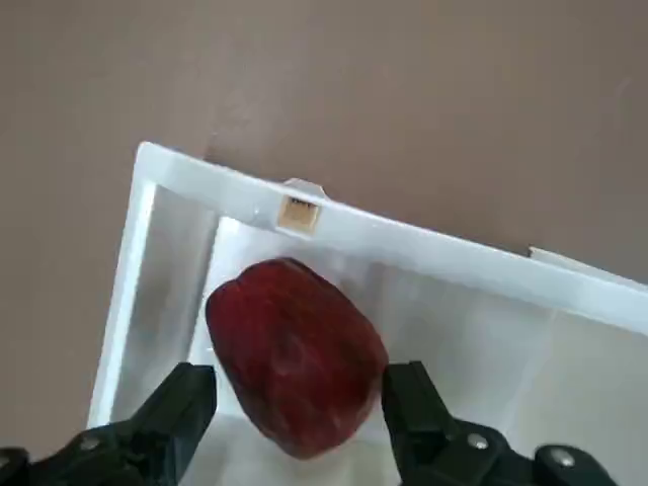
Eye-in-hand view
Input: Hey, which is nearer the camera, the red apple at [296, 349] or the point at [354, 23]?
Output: the red apple at [296, 349]
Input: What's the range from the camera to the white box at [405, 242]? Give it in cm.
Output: approximately 9.9 centimetres
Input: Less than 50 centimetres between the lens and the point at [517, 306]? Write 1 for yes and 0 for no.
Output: 1
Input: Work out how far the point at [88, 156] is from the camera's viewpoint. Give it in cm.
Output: approximately 19.7 centimetres
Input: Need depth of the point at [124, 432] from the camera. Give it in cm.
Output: approximately 9.7 centimetres
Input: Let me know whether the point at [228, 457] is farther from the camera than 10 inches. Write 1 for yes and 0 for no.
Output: 0
